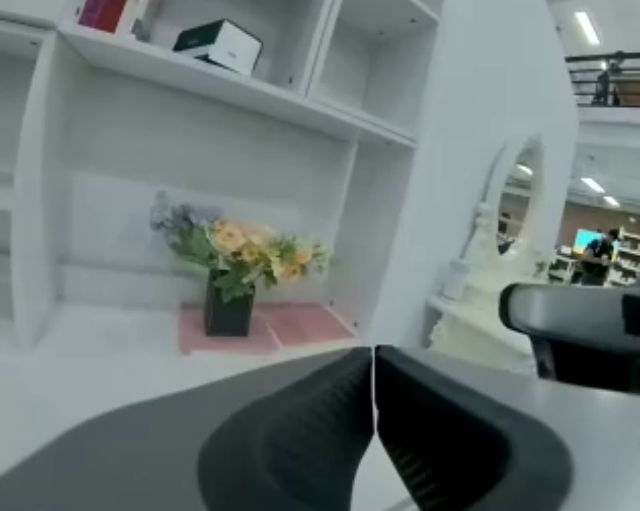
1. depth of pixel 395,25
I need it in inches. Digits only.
25.0
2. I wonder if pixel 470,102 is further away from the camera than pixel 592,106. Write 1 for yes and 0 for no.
0
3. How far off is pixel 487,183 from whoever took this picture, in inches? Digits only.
47.5
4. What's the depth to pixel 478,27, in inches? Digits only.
35.9
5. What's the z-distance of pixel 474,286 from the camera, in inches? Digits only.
46.4
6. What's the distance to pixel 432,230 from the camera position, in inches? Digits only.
43.5
